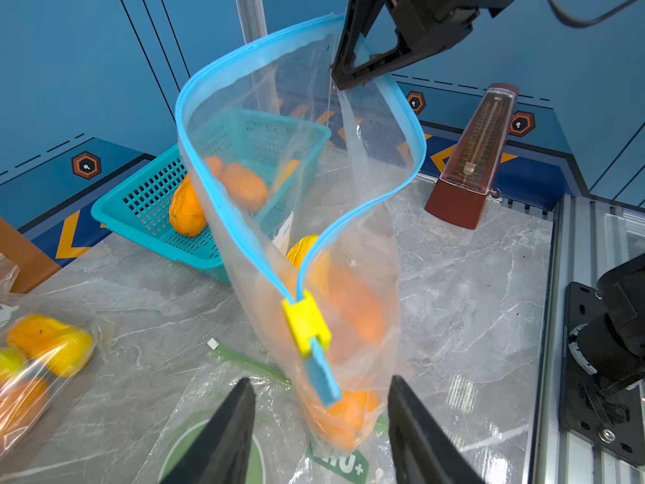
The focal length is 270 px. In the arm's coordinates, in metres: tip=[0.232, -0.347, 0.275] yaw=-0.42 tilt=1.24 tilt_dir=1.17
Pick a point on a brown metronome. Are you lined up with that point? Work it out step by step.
Brown metronome: pixel (463, 185)
Where the gripper would land if it went straight down: (333, 473)
Error right in the picture ≈ 0.229 m
Error up in the picture ≈ 0.342 m
Picture right, in the arm's axes = (cos(yaw), sin(yaw)) = (cos(-0.42), sin(-0.42)) = (0.913, -0.408)
Picture up, in the arm's axes = (-sin(yaw), cos(yaw)) = (0.408, 0.913)
Move = error right × picture right + error up × picture up = 0.229 × (0.913, -0.408) + 0.342 × (0.408, 0.913) = (0.349, 0.219) m
New position = tip + move = (0.232, -0.347) + (0.349, 0.219) = (0.581, -0.128) m
Length of the move = √(0.349² + 0.219²) = 0.412 m
Lined up (within 0.02 m)? 0.412 ≥ 0.02, so no
